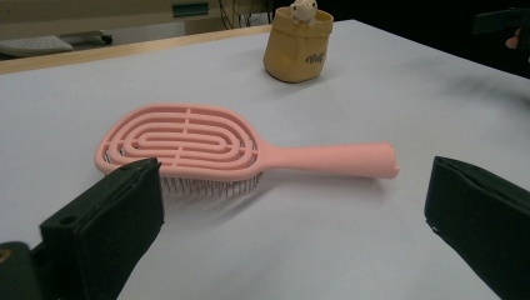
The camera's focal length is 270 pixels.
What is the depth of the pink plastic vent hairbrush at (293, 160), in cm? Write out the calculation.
Real span ≈ 21.6 cm
Opposite edges: (107, 134), (395, 175)
Apparent span = √((395 - 107)² + (175 - 134)²) = 291 px
Depth = focal length · real span / apparent span = 270 · 21.6 / 291 = 20.0 cm
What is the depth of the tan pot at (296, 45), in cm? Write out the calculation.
Real span ≈ 7.3 cm
Opposite edges: (289, 82), (303, 21)
Apparent span = √((303 - 289)² + (82 - 21)²) = 63 px
Depth = focal length · real span / apparent span = 270 · 7.3 / 63 = 31.3 cm
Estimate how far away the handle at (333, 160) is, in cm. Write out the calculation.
Real span ≈ 10.2 cm
Opposite edges: (261, 160), (395, 160)
Apparent span = 395 - 261 = 134 px
Depth = focal length · real span / apparent span = 270 · 10.2 / 134 = 20.6 cm
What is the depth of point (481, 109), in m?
0.364
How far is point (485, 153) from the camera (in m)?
0.284
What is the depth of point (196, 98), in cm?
30.3
